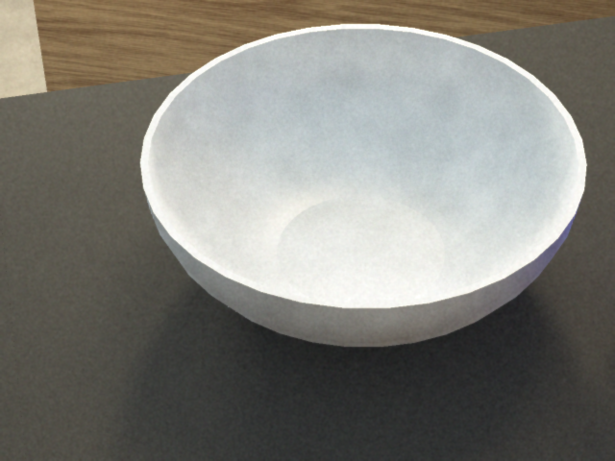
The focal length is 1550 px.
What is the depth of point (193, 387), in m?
0.61
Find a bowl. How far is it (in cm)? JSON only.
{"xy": [362, 181], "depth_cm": 69.3}
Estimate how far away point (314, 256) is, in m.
0.66
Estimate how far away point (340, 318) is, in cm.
56.4
